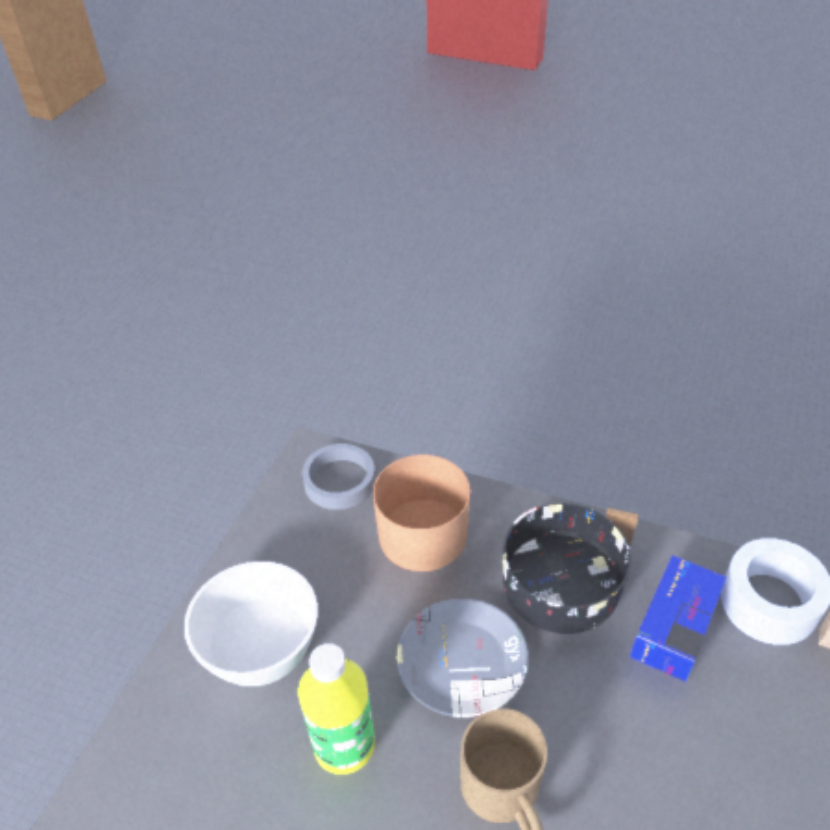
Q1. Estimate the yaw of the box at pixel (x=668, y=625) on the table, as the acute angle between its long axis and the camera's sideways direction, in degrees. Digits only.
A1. 60

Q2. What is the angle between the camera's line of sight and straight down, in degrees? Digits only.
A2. 45

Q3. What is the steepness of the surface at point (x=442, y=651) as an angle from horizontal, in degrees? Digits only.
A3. 0

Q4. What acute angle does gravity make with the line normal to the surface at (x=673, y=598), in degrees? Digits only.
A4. 0

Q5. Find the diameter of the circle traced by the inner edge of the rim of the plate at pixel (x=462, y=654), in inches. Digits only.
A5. 5.5

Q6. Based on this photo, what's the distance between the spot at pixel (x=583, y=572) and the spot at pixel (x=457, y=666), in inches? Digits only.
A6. 7.7

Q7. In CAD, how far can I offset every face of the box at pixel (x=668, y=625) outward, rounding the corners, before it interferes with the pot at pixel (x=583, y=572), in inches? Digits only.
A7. 1.3

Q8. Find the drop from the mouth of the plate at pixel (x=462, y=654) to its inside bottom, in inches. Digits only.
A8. 0.5

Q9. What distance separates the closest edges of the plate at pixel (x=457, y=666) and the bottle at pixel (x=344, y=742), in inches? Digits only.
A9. 2.0

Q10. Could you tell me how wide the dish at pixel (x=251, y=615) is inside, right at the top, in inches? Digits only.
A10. 5.3

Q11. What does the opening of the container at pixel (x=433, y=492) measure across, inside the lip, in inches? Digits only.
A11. 4.4

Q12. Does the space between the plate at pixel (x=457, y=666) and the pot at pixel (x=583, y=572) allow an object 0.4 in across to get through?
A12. yes

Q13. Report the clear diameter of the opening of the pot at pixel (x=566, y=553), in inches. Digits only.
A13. 5.5

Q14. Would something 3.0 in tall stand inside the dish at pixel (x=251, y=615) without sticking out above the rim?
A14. no

